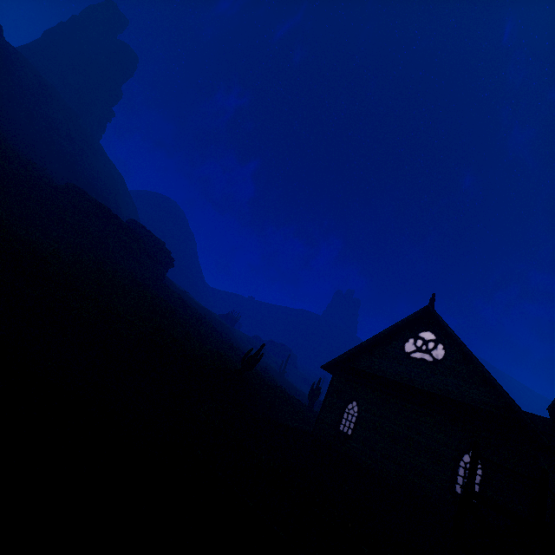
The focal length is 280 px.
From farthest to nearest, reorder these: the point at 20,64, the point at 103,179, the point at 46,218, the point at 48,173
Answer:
the point at 103,179 > the point at 20,64 > the point at 48,173 > the point at 46,218

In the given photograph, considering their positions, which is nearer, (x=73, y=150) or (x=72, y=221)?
(x=72, y=221)

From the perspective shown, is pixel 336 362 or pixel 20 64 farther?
pixel 20 64

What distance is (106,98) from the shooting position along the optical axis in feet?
202

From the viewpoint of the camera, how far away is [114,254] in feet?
98.5

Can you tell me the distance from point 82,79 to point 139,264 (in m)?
51.8

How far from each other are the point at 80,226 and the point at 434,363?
102 ft

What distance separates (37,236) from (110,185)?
41.8 metres

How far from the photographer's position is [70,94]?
57.3 meters

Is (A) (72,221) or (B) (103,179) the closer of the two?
(A) (72,221)

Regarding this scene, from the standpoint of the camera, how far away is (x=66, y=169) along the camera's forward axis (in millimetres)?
44344

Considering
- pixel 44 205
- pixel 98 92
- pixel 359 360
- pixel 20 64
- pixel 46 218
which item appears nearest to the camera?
pixel 359 360

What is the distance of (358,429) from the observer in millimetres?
15641

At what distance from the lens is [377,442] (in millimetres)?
14688

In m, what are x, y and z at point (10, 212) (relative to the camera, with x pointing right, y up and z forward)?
(-20.36, 4.93, 21.19)

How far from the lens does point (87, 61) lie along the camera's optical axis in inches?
2335

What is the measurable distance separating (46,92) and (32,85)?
105 inches

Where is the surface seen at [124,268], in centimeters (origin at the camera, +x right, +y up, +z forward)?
(-1531, 91, 2777)

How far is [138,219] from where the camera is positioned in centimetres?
7319

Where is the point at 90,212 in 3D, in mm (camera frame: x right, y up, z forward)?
(-21497, 7432, 31922)

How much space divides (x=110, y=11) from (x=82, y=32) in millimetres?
9367

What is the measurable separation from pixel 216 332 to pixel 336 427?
1090 inches

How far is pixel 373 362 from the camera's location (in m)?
17.2
